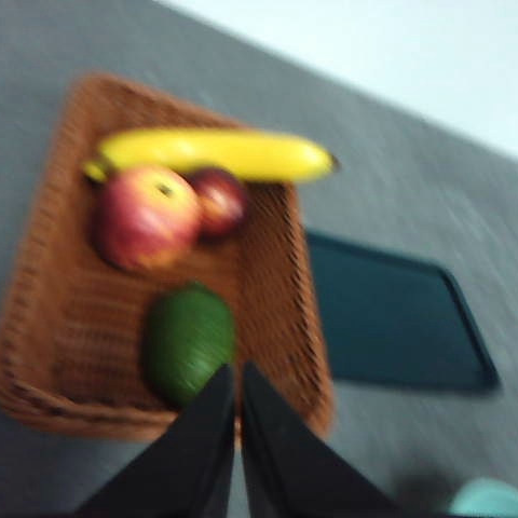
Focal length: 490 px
lateral correction for the avocado: Left: 3.0 cm.
the avocado forward separation from the gripper tips along the approach axis: 14.8 cm.
